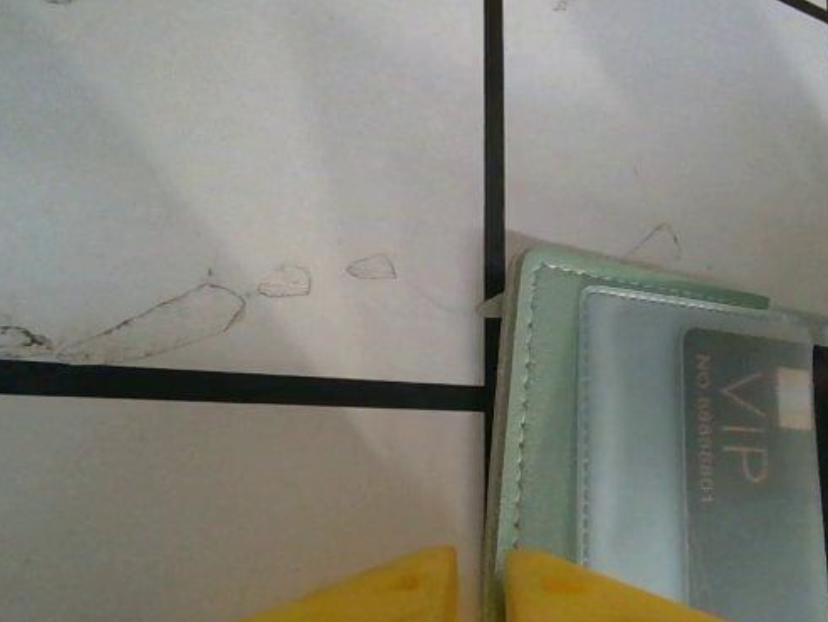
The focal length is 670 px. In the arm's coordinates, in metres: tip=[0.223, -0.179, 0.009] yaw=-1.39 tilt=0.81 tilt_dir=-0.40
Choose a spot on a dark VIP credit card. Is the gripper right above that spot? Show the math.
Dark VIP credit card: at (758, 488)
Going straight down, the gripper lands at: (464, 578)
Gap right in the image ≈ 0.052 m
Gap up in the image ≈ 0.012 m
Image right, in the arm's axes = (cos(yaw), sin(yaw)) = (cos(-1.39), sin(-1.39)) = (0.180, -0.984)
Image up, in the arm's axes = (-sin(yaw), cos(yaw)) = (0.984, 0.180)
Move = gap right × image right + gap up × image up = 0.052 × (0.180, -0.984) + 0.012 × (0.984, 0.180) = (0.021, -0.049) m
Target = tip + move = (0.223, -0.179) + (0.021, -0.049) = (0.244, -0.228) m
Distance to move = √(0.021² + (-0.049)²) = 0.053 m
Lined up (within 0.02 m)? 0.053 ≥ 0.02, so no
